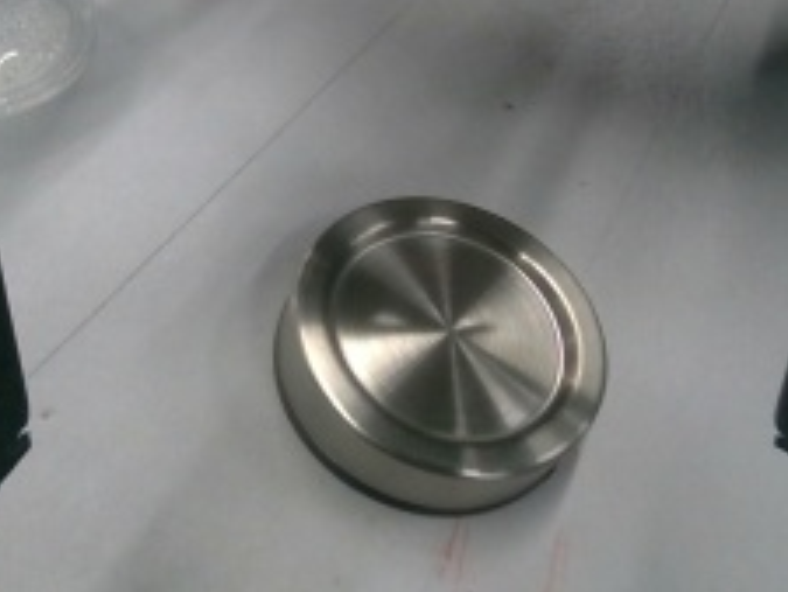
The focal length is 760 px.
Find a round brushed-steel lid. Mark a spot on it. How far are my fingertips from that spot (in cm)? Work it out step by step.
Where the fingertips would meet: pixel (387, 314), depth ≈ 10.8 cm
Round brushed-steel lid: pixel (439, 334), depth ≈ 16.6 cm
Forward = object depth - fingertip depth = 16.6 - 10.8 = 5.8 cm
Right of the fingertips ≈ 1.4 cm
Down from the fingertips ≈ 0.2 cm
Distance = √(forward² + right² + down²) = √(5.8² + 1.4² + 0.2²) = 6.0 cm
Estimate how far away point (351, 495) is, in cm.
16.1
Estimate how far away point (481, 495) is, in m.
0.158
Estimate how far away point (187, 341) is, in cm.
17.1
